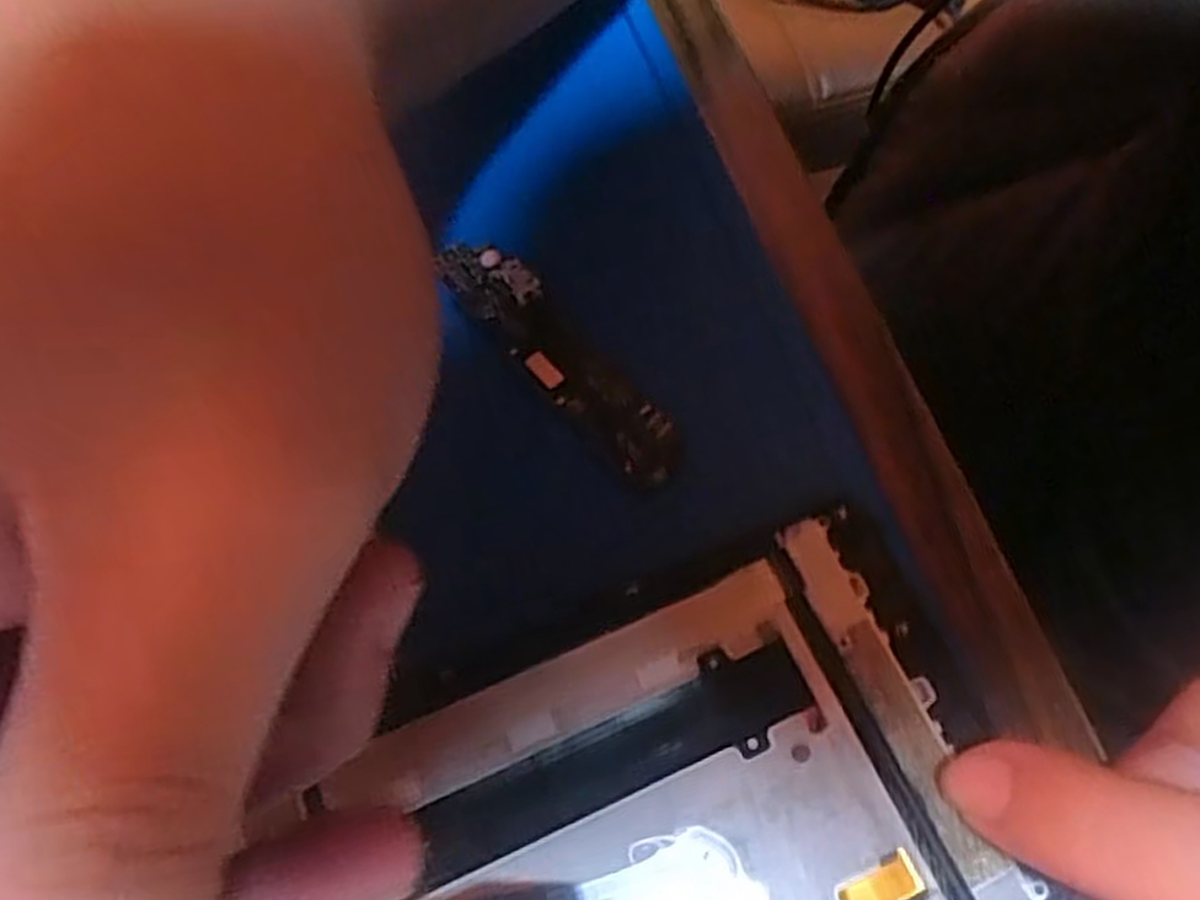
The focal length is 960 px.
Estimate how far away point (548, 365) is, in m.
0.181
